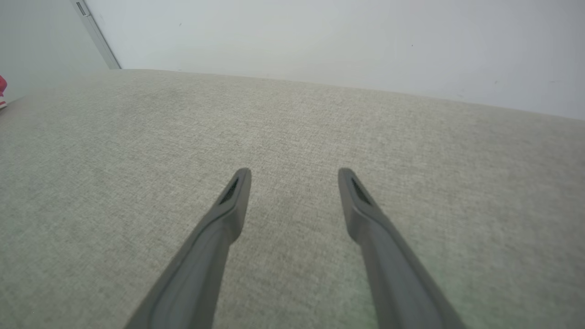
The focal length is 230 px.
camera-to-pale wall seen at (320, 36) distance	39.2 centimeters
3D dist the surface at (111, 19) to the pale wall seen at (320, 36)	61.4 centimeters
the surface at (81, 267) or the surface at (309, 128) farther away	The surface at (309, 128)
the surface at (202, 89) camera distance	27.1 centimeters
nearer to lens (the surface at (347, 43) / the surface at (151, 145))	The surface at (151, 145)
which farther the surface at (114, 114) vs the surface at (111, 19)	The surface at (111, 19)
